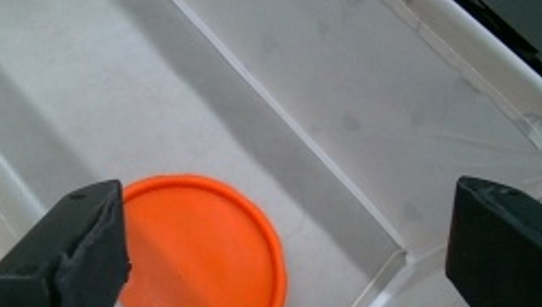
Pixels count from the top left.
[request] If I'm looking through this camera, how far away is pixel (80, 3) (cm)? Round it.
[reply] 43 cm
[request] How far back from the lens is pixel (317, 62) (cm)? Round it.
[reply] 41 cm
[request] Please report the distance between the lens and the orange round lid. (in cm) Round it.
[reply] 33 cm
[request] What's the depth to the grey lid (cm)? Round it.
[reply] not in this picture
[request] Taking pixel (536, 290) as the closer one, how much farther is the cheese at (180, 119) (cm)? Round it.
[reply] not in frame
